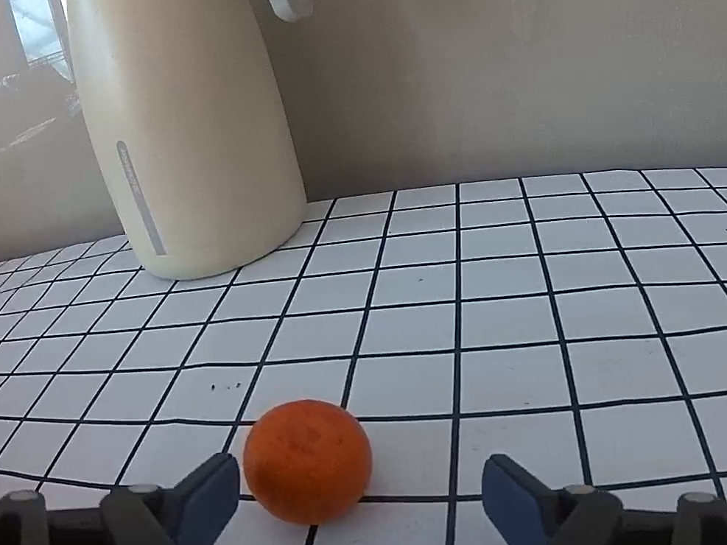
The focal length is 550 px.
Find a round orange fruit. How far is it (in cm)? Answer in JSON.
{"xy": [308, 470], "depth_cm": 16.5}
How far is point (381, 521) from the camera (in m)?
0.18
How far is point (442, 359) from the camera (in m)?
0.24
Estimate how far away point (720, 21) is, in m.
0.30
